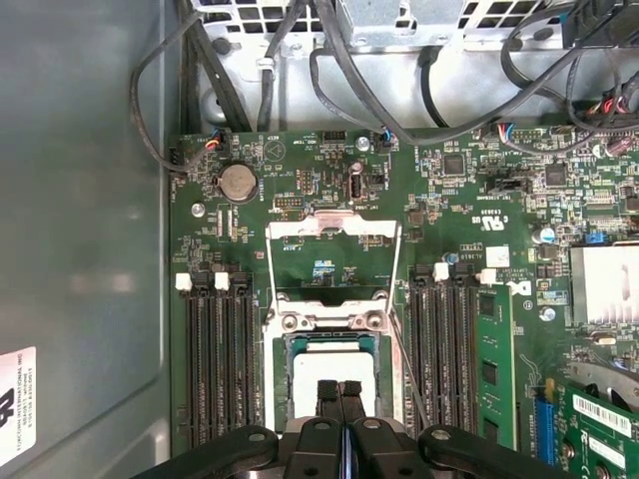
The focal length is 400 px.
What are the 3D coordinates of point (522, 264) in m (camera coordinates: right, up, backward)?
(0.116, -0.012, -0.222)

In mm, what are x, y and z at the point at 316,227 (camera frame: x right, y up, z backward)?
(-1, 9, -219)

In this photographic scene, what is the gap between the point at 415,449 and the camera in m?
0.11

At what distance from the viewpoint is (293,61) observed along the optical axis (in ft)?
0.81

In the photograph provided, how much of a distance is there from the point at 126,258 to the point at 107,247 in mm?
16

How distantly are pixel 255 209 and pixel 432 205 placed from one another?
10.1 centimetres

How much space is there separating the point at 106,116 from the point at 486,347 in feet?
0.69

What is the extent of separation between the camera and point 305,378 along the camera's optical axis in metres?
0.21

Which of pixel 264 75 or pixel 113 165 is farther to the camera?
pixel 264 75

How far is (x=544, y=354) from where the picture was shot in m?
0.22

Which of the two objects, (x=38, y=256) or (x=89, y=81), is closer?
(x=38, y=256)

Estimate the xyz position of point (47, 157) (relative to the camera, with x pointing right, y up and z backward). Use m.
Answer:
(-0.088, 0.028, -0.127)

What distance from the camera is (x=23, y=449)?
0.12 meters

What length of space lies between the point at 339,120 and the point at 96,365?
0.595 ft

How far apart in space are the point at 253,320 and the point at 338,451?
130mm

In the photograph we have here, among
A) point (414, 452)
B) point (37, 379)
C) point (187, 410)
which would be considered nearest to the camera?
point (414, 452)

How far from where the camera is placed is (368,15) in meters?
0.15

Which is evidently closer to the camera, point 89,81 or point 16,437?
point 16,437

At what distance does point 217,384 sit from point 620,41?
0.855 feet

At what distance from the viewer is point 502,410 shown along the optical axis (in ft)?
0.63

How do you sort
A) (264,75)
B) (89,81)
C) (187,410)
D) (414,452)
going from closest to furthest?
(414,452) < (89,81) < (187,410) < (264,75)

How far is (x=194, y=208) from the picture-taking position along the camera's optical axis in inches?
8.80

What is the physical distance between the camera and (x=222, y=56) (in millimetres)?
247
